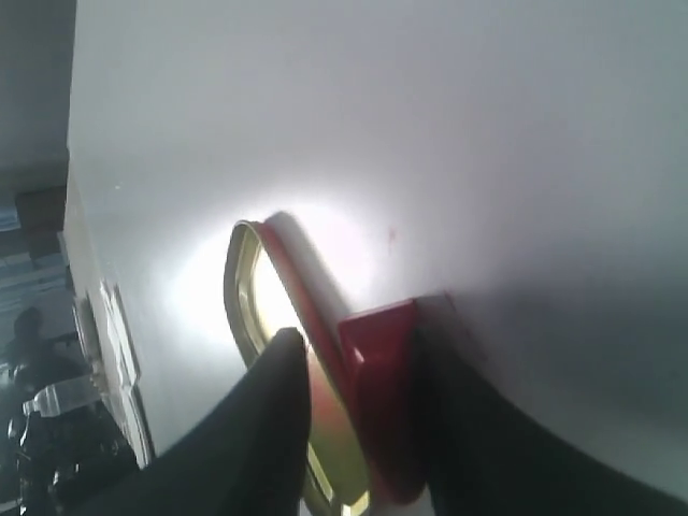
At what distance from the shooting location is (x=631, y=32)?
0.073 m

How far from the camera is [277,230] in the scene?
17.1cm

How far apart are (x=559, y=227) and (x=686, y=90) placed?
2.6cm

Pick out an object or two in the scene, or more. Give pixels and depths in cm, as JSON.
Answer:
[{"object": "stamp", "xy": [382, 409], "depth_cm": 10.4}]

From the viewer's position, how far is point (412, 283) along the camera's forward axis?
118 millimetres

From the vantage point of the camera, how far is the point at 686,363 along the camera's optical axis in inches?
2.89

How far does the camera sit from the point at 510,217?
0.093 meters

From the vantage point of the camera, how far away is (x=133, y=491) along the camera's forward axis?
6.2 cm

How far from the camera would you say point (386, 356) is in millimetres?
103

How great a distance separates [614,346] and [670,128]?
33mm

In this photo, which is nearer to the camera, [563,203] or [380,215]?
[563,203]

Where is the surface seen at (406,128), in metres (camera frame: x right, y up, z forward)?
(0.013, 0.022, 0.112)

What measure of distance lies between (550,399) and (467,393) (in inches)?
0.73

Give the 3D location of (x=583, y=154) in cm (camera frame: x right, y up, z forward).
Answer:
(3.6, 1.2, 8.1)

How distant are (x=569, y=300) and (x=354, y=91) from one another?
0.068 m

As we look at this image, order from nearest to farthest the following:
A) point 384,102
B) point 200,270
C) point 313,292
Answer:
point 384,102 → point 313,292 → point 200,270

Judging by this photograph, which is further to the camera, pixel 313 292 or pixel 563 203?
pixel 313 292

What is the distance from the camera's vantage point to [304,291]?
15.7 cm
